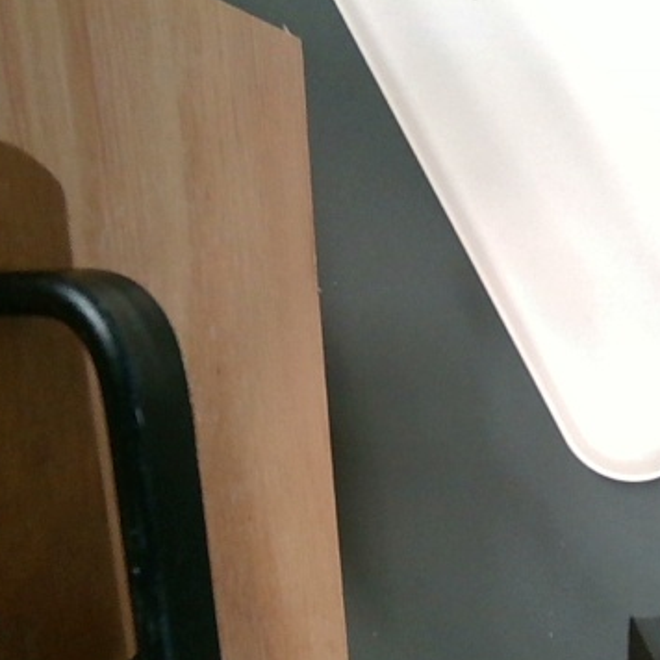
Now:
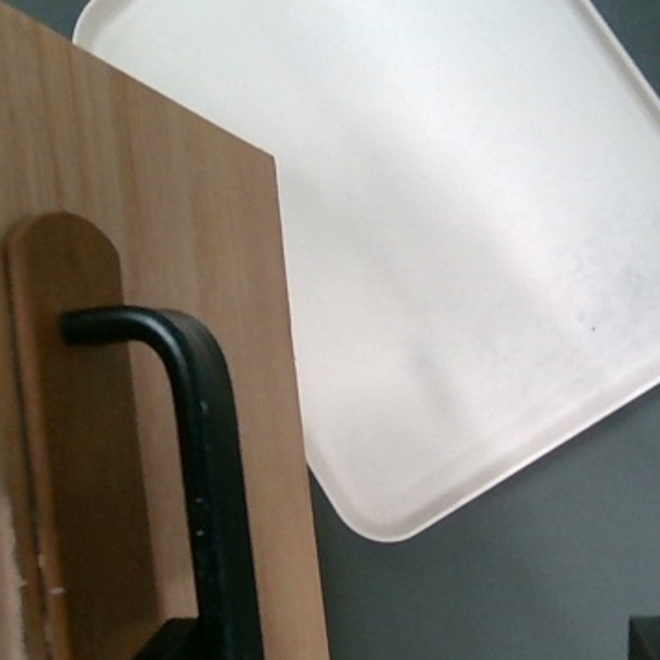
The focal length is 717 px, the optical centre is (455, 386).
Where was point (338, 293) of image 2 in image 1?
[592, 184]
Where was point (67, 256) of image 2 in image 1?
moved
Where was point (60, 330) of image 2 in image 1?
moved
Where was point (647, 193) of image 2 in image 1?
out of view
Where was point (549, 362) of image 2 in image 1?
out of view
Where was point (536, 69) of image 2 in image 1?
out of view
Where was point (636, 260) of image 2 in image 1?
out of view
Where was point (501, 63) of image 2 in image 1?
out of view
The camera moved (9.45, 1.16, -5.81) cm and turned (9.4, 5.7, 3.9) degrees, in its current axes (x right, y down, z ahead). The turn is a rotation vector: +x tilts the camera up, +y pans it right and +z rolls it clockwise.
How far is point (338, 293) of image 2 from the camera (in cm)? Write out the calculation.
Match in image 1: (592, 184)
Lens distortion: small
Corrected for the turn = (592, 184) rotated by (-9.4, -5.7, -3.9) degrees = (506, 302)
Shift in x = 506 - 338 = 168 px
Pixels from centre = 506 - 455 = 51 px
Depth = (focal length · move right - pixels from centre · move ahead) / shift = (717 · 9.45 - 51 · (-5.81)) / 168 = (6775.65 - (-296.31)) / 168 = 7071.96 / 168 = 42.1 cm
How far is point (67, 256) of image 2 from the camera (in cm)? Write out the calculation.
Match in image 1: it moved, so can't triangulate
Depth ≈ 15.0 cm
